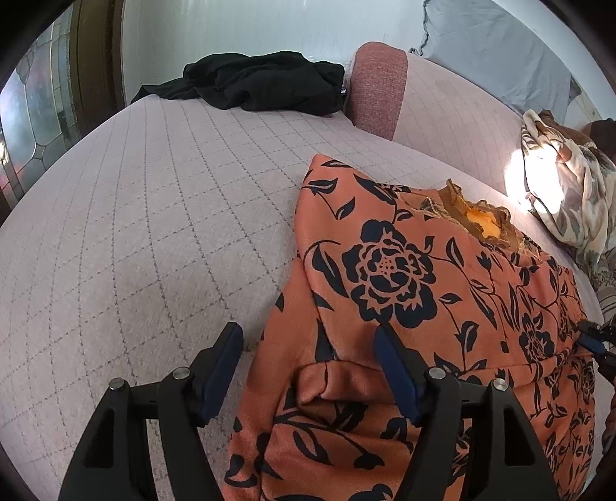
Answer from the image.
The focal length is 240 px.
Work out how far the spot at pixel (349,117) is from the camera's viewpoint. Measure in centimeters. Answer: approximately 42.8 cm
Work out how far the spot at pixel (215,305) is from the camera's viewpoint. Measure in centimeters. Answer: approximately 13.2 cm
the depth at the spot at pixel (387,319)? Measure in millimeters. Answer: approximately 121 mm
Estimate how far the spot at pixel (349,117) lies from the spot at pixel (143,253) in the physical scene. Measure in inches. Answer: approximately 18.4 in
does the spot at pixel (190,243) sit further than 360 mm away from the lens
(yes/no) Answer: no
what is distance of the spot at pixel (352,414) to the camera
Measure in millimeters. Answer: approximately 91 mm
